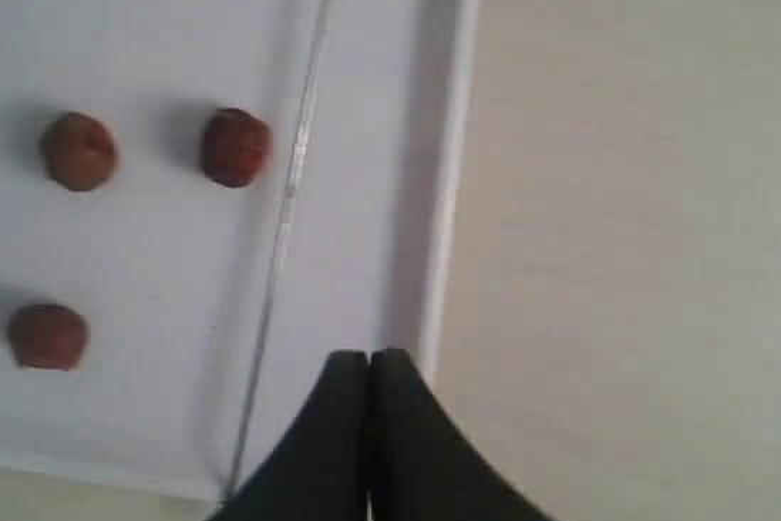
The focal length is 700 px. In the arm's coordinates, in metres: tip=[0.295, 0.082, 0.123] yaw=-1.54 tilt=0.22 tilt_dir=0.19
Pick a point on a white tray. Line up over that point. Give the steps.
White tray: at (138, 10)
Going straight down, the gripper lands at: (374, 248)
Error right in the picture ≈ -0.086 m
Error up in the picture ≈ 0.082 m
Picture right, in the arm's axes = (cos(yaw), sin(yaw)) = (cos(-1.54), sin(-1.54)) = (0.031, -1.000)
Picture up, in the arm's axes = (-sin(yaw), cos(yaw)) = (1.000, 0.031)
Move = error right · picture right + error up · picture up = -0.086 · (0.031, -1.000) + 0.082 · (1.000, 0.031) = (0.079, 0.089) m
Target = tip + move = (0.295, 0.082) + (0.079, 0.089) = (0.374, 0.171) m
Distance to move = √(0.079² + 0.089²) = 0.119 m
Lined up to begin with (within 0.02 m)? 0.119 ≥ 0.02, so no
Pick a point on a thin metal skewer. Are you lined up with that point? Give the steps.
Thin metal skewer: at (317, 46)
Going straight down, the gripper lands at: (374, 248)
Error right in the picture ≈ -0.022 m
Error up in the picture ≈ 0.071 m
Picture right, in the arm's axes = (cos(yaw), sin(yaw)) = (cos(-1.54), sin(-1.54)) = (0.031, -1.000)
Picture up, in the arm's axes = (-sin(yaw), cos(yaw)) = (1.000, 0.031)
Move = error right · picture right + error up · picture up = -0.022 · (0.031, -1.000) + 0.071 · (1.000, 0.031) = (0.070, 0.024) m
Target = tip + move = (0.295, 0.082) + (0.070, 0.024) = (0.365, 0.106) m
Distance to move = √(0.070² + 0.024²) = 0.074 m
Lined up (within 0.02 m)? 0.074 ≥ 0.02, so no
